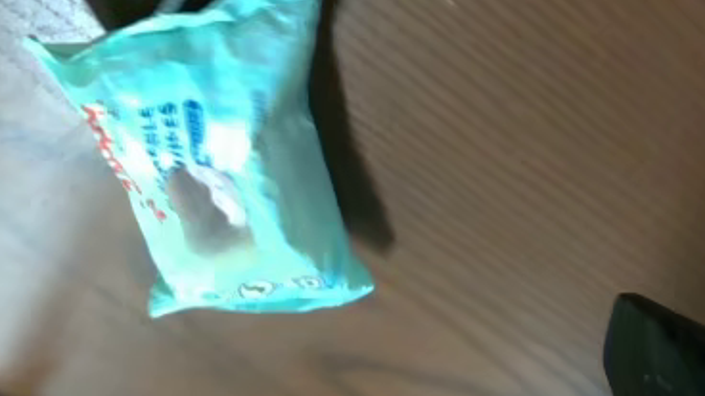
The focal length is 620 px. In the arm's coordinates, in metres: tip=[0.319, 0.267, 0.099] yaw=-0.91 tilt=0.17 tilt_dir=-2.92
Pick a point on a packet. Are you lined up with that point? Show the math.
Packet: pixel (184, 87)
Where the gripper would land: (294, 98)
Offset right in the picture: about -0.028 m
Offset up in the picture: about 0.005 m
Picture right, in the arm's axes = (cos(yaw), sin(yaw)) = (cos(-0.91), sin(-0.91)) = (0.614, -0.790)
Picture up, in the arm's axes = (-sin(yaw), cos(yaw)) = (0.790, 0.614)
Move = offset right * picture right + offset up * picture up = -0.028 * (0.614, -0.790) + 0.005 * (0.790, 0.614) = (-0.013, 0.025) m
Goal = tip + move = (0.319, 0.267) + (-0.013, 0.025) = (0.306, 0.292) m
Distance to move = sqrt((-0.013)^2 + 0.025^2) = 0.028 m
Lined up (within 0.02 m)? 0.028 >= 0.02, so no
